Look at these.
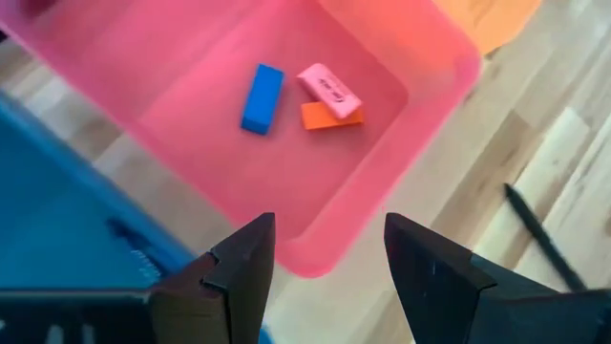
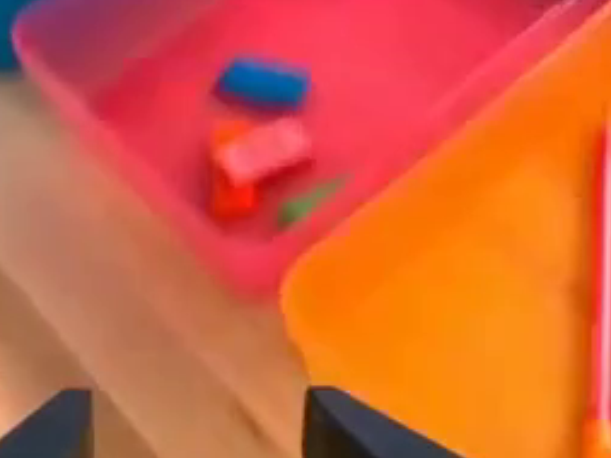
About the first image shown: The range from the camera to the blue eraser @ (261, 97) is 22.5 cm.
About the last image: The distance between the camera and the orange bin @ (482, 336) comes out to 36.6 cm.
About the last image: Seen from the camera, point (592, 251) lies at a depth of 38.7 cm.
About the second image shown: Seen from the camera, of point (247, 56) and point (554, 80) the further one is point (247, 56).
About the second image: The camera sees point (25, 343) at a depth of 36.3 cm.
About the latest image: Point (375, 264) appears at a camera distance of 37.2 cm.
